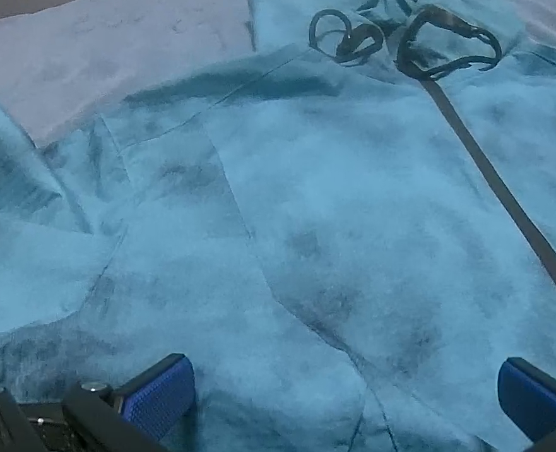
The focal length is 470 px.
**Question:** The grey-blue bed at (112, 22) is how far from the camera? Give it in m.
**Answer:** I'd say 0.654 meters.

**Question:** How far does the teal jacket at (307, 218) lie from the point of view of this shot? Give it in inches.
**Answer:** Approximately 11.0 inches.

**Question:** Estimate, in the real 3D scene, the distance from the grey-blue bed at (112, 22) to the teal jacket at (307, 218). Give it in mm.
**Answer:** About 562 millimeters, straight-line.

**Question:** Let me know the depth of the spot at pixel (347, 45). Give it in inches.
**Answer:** I'd estimate 16.9 inches.

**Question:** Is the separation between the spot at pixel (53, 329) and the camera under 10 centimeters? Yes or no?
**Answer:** no

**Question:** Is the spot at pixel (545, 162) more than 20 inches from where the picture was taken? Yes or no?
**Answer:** no

